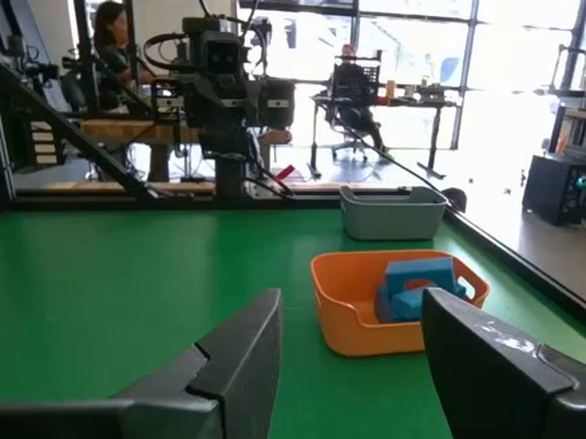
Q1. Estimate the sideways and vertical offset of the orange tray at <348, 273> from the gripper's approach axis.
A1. 0.02 m to the right, then 0.13 m down

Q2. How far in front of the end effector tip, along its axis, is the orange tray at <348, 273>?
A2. 0.30 m

